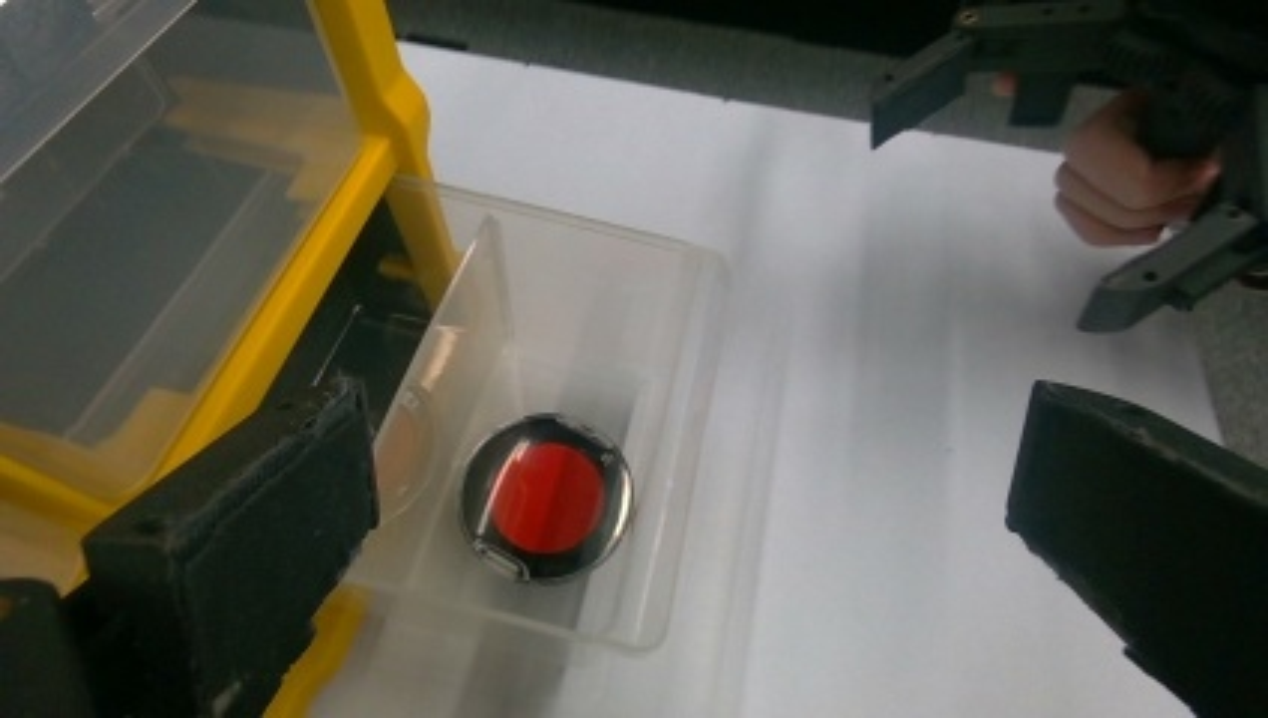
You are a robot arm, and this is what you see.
1. What's the distance from my viewpoint to the red disc at pixel [548, 492]? Use cm.
23 centimetres.
2. For my lab report, what is the width of the red disc at pixel [548, 492]? Use cm.
4 centimetres.
3. Estimate the camera's range to the yellow organizer at pixel [213, 121]. Use cm.
13 centimetres.
